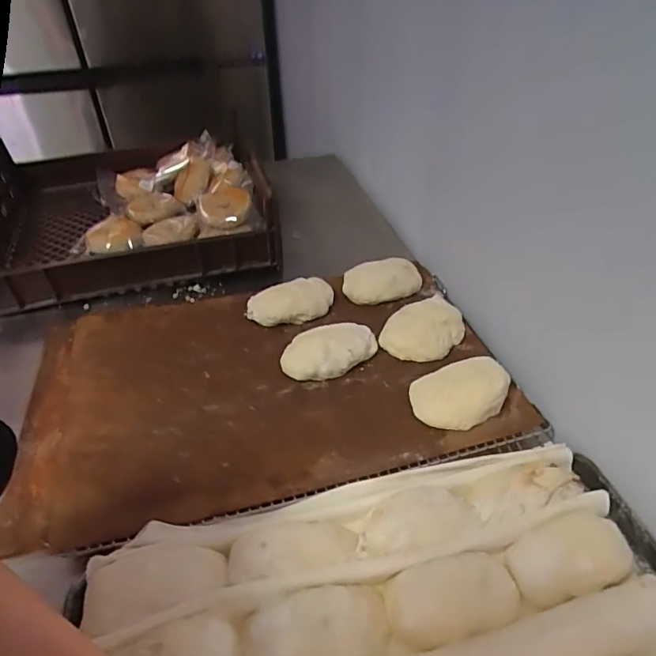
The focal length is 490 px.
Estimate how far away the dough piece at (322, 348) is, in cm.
73.7
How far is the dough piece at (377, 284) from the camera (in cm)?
85.4
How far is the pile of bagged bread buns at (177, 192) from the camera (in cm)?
99.6
